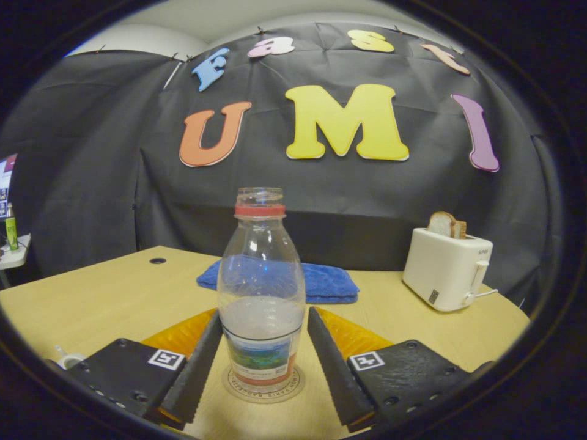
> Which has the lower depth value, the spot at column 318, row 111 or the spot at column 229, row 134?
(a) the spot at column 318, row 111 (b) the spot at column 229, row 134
(a)
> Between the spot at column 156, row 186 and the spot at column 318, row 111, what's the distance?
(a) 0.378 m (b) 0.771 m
(b)
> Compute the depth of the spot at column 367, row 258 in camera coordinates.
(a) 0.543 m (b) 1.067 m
(a)
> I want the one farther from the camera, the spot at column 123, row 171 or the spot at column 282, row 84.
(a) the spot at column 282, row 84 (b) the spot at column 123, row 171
(b)
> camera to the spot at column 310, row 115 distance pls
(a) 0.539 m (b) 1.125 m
(a)
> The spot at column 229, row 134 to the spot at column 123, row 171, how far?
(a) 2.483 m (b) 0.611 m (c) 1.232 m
(b)
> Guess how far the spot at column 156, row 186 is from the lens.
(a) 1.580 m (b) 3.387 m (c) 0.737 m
(c)
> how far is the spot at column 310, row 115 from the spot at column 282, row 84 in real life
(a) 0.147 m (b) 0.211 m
(b)
